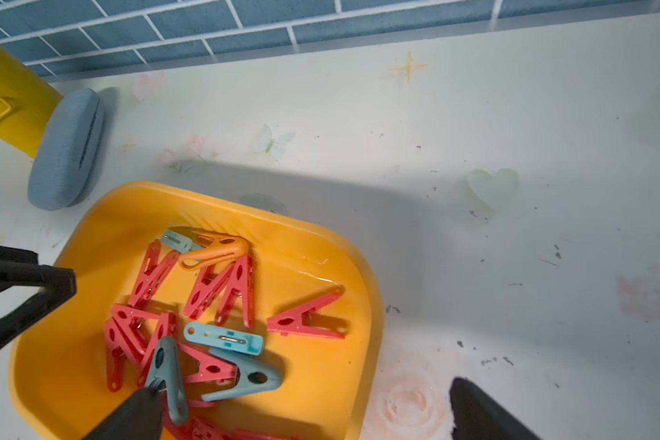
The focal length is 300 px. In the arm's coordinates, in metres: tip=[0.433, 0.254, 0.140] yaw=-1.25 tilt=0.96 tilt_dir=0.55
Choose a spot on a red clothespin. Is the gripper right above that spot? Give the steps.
Red clothespin: at (288, 323)
Going straight down, the gripper lands at: (354, 391)
Error right in the picture ≈ -0.045 m
Error up in the picture ≈ 0.041 m
Picture right, in the arm's axes = (cos(yaw), sin(yaw)) = (cos(-1.25), sin(-1.25)) = (0.315, -0.949)
Picture up, in the arm's axes = (-sin(yaw), cos(yaw)) = (0.949, 0.315)
Move = error right * picture right + error up * picture up = -0.045 * (0.315, -0.949) + 0.041 * (0.949, 0.315) = (0.025, 0.056) m
Target = tip + move = (0.433, 0.254) + (0.025, 0.056) = (0.458, 0.310) m
Length of the move = sqrt(0.025^2 + 0.056^2) = 0.061 m
Lined up (within 0.02 m)? 0.061 >= 0.02, so no
